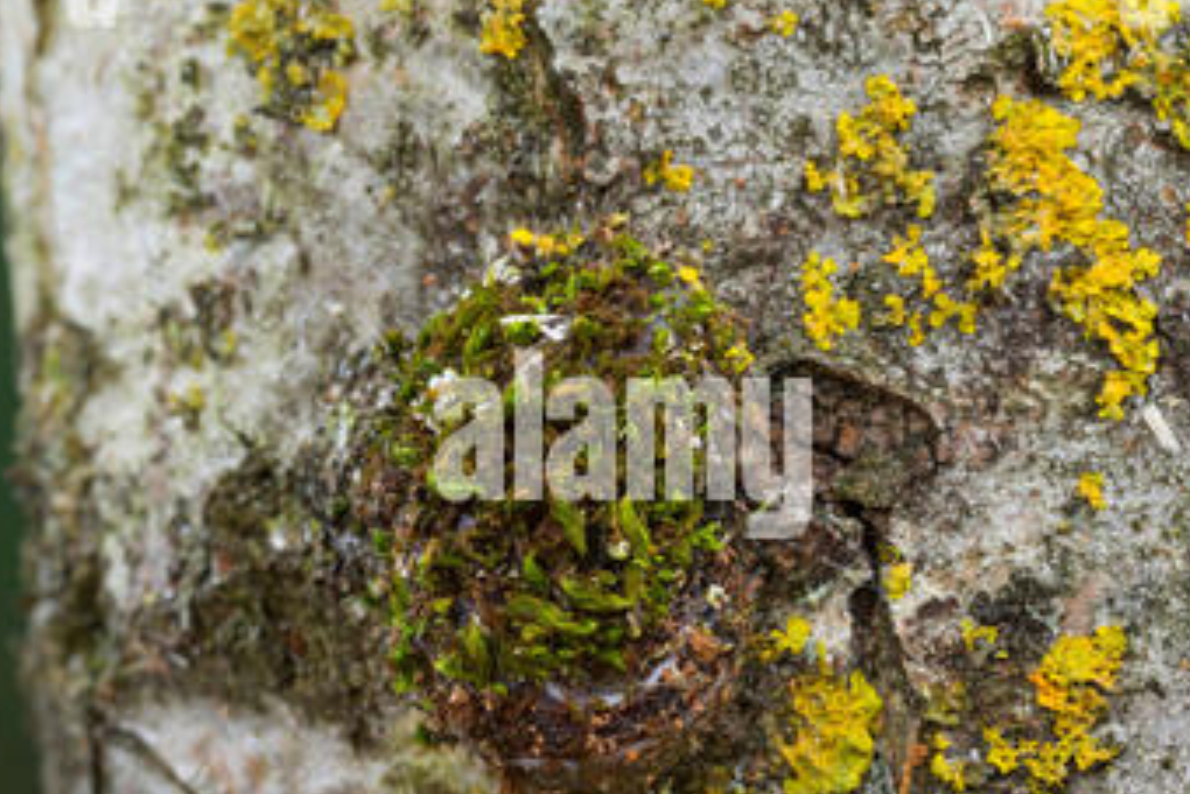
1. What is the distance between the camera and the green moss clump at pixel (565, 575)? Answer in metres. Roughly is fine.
Approximately 0.19 metres.
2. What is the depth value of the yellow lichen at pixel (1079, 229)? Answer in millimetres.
Approximately 200 millimetres.
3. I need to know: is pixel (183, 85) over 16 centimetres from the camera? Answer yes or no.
Yes.
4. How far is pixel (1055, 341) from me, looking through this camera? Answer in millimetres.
Approximately 200 millimetres.
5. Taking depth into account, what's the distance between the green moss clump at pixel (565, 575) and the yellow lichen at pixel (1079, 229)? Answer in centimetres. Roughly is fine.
Approximately 6 centimetres.
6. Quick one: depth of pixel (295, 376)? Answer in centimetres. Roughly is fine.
Approximately 22 centimetres.
